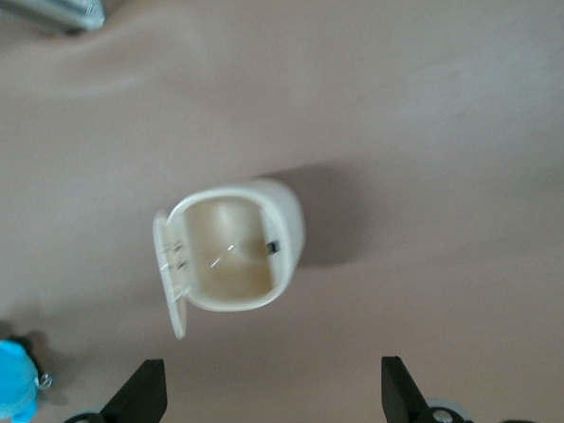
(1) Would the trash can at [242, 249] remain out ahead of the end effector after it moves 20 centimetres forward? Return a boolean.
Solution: true
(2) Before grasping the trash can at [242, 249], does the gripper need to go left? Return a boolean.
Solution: true
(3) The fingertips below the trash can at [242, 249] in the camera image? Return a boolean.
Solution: true
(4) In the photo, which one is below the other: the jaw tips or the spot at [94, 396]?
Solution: the spot at [94, 396]
